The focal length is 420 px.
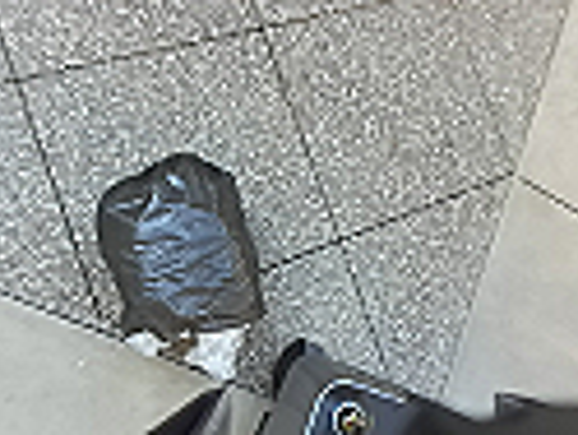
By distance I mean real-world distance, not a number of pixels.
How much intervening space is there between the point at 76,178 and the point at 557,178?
1.272 meters

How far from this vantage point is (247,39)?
1040mm

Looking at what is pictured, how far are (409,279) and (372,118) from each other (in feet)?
1.412

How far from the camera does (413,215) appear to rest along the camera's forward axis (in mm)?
1100

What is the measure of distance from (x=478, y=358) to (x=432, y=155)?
0.545 metres

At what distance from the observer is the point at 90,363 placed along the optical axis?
33.70 inches

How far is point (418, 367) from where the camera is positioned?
1.037 meters

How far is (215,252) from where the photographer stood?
0.714 meters

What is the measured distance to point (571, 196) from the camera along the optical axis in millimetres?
1211

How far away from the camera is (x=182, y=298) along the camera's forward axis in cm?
69.4

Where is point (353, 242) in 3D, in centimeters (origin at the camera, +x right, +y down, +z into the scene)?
(16.2, 6.4, 105.0)

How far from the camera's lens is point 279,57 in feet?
3.461

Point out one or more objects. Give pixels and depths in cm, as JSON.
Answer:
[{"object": "black plastic trash bag", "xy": [182, 247], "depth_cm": 70.1}, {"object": "smooth pale concrete slab", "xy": [6, 349], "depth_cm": 82.4}]

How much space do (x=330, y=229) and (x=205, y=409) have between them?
2.970 feet

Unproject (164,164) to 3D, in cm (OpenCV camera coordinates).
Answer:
(-22.3, -9.5, 75.0)
